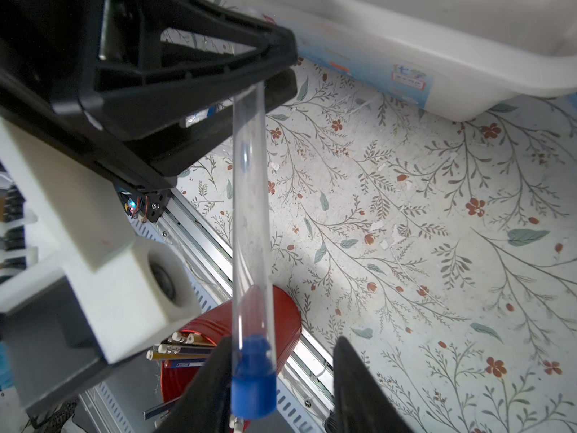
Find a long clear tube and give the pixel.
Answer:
[249, 224]

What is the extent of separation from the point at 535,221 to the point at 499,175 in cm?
5.3

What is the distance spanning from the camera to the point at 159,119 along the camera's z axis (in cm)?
9.3

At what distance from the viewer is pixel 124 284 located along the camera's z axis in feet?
0.235

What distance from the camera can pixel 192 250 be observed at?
42.9 centimetres

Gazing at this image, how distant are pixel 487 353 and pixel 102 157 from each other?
37.7cm

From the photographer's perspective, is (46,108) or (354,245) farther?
(354,245)

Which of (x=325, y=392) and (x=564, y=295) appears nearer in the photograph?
(x=564, y=295)

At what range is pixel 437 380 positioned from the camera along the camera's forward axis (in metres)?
0.290

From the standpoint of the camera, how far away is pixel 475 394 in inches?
10.90

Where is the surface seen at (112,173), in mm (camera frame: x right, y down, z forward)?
(-85, -20, 116)

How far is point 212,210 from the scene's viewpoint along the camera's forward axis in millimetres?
403

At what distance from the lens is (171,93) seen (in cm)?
8.7

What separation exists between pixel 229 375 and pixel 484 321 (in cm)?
30.3

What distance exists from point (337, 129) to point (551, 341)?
30.8cm

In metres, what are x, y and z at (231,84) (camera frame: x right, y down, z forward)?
(-0.023, -0.050, 0.096)

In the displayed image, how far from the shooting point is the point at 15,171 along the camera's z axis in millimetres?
73

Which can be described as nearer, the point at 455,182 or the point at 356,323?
the point at 455,182
